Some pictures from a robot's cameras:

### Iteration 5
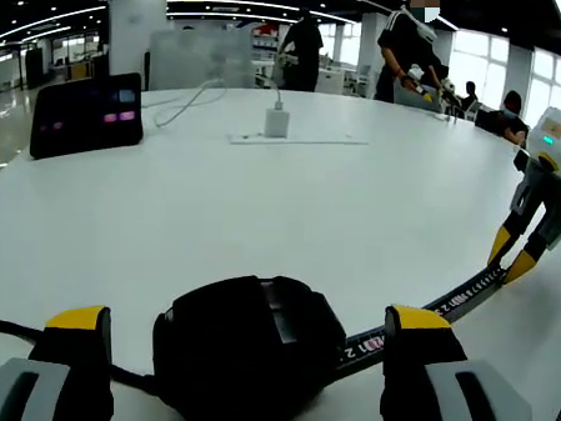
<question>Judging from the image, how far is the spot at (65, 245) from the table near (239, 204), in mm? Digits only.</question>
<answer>193</answer>
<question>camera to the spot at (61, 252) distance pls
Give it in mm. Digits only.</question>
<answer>181</answer>

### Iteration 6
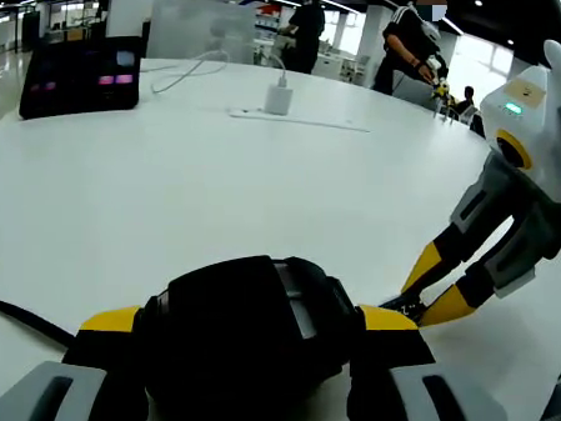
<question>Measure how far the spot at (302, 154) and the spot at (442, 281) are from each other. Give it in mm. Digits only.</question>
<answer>245</answer>
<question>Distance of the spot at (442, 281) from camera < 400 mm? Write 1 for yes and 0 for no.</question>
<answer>1</answer>
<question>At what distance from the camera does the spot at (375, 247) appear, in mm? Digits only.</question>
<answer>245</answer>
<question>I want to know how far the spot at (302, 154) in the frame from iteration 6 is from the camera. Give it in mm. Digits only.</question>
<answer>362</answer>
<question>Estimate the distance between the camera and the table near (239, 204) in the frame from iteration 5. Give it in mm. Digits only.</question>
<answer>293</answer>
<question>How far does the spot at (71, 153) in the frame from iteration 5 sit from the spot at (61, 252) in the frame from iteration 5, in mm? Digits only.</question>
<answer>273</answer>
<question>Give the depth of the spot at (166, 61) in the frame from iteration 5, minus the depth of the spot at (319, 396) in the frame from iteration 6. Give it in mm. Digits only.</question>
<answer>782</answer>
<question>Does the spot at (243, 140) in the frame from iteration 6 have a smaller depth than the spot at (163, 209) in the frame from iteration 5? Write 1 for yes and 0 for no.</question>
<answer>0</answer>
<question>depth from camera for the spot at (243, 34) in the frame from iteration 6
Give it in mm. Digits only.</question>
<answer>939</answer>
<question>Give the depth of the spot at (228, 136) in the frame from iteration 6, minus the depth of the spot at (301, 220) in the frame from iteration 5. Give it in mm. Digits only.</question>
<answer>67</answer>
